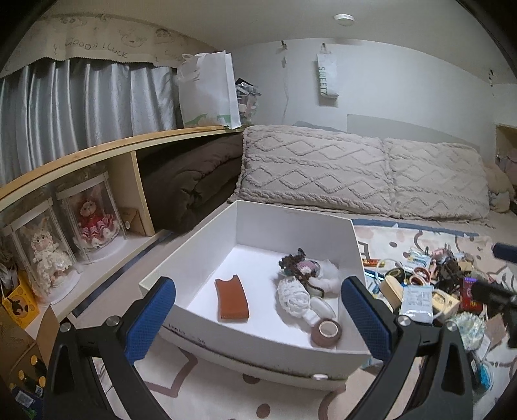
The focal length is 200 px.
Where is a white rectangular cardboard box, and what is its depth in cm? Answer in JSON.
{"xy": [292, 220], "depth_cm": 42.8}
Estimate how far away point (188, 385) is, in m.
0.181
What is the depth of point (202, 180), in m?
0.593
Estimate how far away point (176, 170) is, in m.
0.543
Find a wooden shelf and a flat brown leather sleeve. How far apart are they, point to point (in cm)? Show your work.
Wooden shelf: pixel (96, 151), depth ≈ 30.9 cm
Flat brown leather sleeve: pixel (232, 302), depth ≈ 30.9 cm
Gap across the image ≈ 42.0 cm
Depth gap = 30.9 - 30.9 = 0.0 cm
Total distance = √(gap across the image² + depth gap²) = √(42.0² + 0.0²) = 42.0 cm
